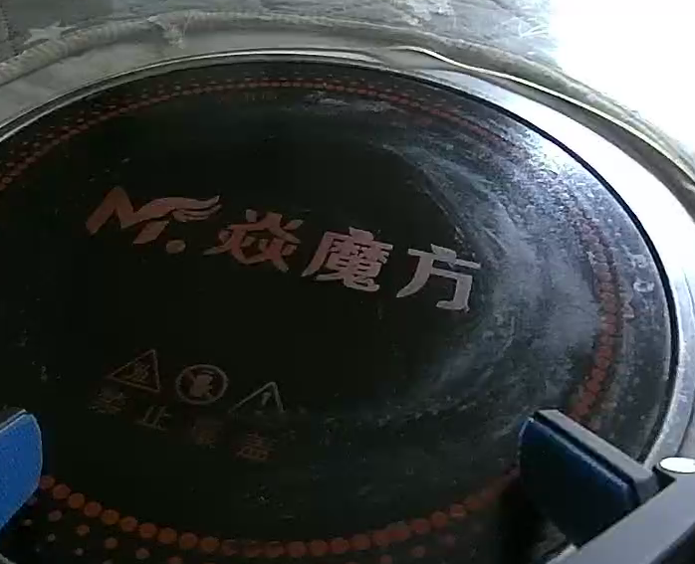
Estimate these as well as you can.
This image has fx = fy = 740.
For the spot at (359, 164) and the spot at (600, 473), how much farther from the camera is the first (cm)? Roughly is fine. 13
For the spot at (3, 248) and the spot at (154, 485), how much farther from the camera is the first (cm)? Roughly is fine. 5
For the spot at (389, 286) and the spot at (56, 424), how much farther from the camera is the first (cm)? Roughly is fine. 4
